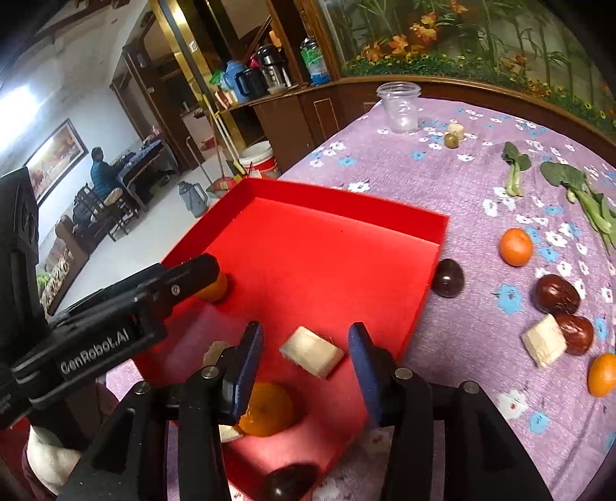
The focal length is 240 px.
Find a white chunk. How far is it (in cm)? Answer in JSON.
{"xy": [312, 351], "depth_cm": 13.4}
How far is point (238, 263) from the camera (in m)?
0.230
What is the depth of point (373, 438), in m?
0.111
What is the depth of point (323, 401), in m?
0.133
